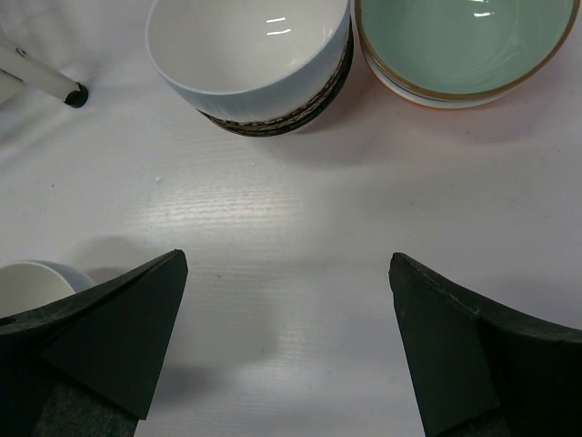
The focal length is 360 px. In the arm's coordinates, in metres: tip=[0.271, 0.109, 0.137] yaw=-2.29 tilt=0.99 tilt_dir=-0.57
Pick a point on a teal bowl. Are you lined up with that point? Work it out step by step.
Teal bowl: pixel (446, 49)
Where the gripper would land, going straight down: (328, 257)
Offset right in the picture ≈ 0.091 m
Offset up in the picture ≈ 0.160 m
Picture right, in the arm's axes = (cos(yaw), sin(yaw)) = (cos(-2.29), sin(-2.29)) = (-0.659, -0.752)
Picture up, in the arm's axes = (-sin(yaw), cos(yaw)) = (0.752, -0.659)
Move = offset right * picture right + offset up * picture up = 0.091 * (-0.659, -0.752) + 0.160 * (0.752, -0.659) = (0.060, -0.174) m
Goal = tip + move = (0.271, 0.109) + (0.060, -0.174) = (0.331, -0.065) m
Distance to move = sqrt(0.060^2 + (-0.174)^2) = 0.184 m
Lined up (within 0.02 m)? 0.184 >= 0.02, so no
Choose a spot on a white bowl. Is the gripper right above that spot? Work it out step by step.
White bowl: pixel (249, 61)
Where the gripper would land, going straight down: (328, 257)
Offset right in the picture ≈ -0.043 m
Offset up in the picture ≈ 0.128 m
Picture right, in the arm's axes = (cos(yaw), sin(yaw)) = (cos(-2.29), sin(-2.29)) = (-0.659, -0.752)
Picture up, in the arm's axes = (-sin(yaw), cos(yaw)) = (0.752, -0.659)
Move = offset right * picture right + offset up * picture up = -0.043 * (-0.659, -0.752) + 0.128 * (0.752, -0.659) = (0.125, -0.052) m
Goal = tip + move = (0.271, 0.109) + (0.125, -0.052) = (0.396, 0.057) m
Distance to move = sqrt(0.125^2 + (-0.052)^2) = 0.135 m
Lined up (within 0.02 m)? 0.135 >= 0.02, so no
